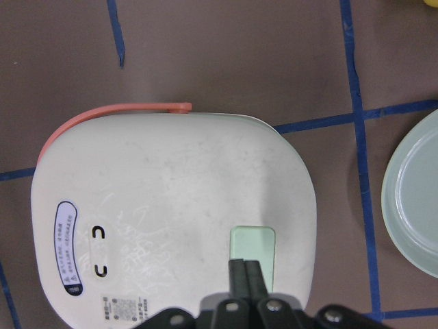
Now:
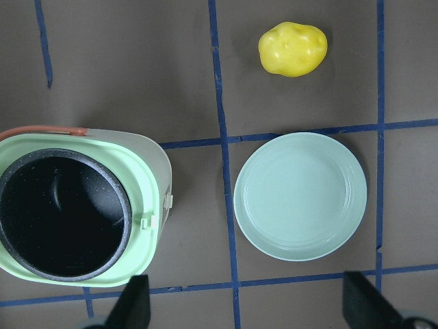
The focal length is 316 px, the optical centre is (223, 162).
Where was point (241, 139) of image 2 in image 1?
[384, 112]
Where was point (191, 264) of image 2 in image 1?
[314, 289]
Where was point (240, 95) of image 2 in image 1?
[382, 48]
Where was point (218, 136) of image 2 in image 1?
[350, 110]
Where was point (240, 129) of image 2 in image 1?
[382, 99]
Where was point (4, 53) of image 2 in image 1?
[65, 29]
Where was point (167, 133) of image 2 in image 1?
[277, 113]
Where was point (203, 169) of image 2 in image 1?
[329, 159]
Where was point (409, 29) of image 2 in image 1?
out of view
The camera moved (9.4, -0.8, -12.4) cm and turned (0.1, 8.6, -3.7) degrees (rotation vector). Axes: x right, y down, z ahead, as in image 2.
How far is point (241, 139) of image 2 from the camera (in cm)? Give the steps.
Match in image 1: (384, 112)
Lens distortion: small
With the camera's turn undone = (384, 112) rotated by (-0.1, -8.6, 3.7) degrees = (331, 124)
Disparity in x = 331 - 241 = 90 px
Pixels from centre = 331 - 223 = 108 px
Depth = (focal length * move right - pixels from centre * move ahead) / disparity = (316 * 9.4 - 108 * (-12.4)) / 90 = (2970.4 - (-1339.2)) / 90 = 4309.6 / 90 = 47.9 cm
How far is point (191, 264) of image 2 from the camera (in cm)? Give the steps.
Match in image 1: (314, 289)
Lens distortion: small
With the camera's turn undone = (314, 289) rotated by (-0.1, -8.6, 3.7) degrees = (256, 290)
Disparity in x = 256 - 191 = 65 px
Pixels from centre = 256 - 223 = 33 px
Depth = (focal length * move right - pixels from centre * move ahead) / disparity = (316 * 9.4 - 33 * (-12.4)) / 65 = (2970.4 - (-409.2)) / 65 = 3379.6 / 65 = 52.0 cm
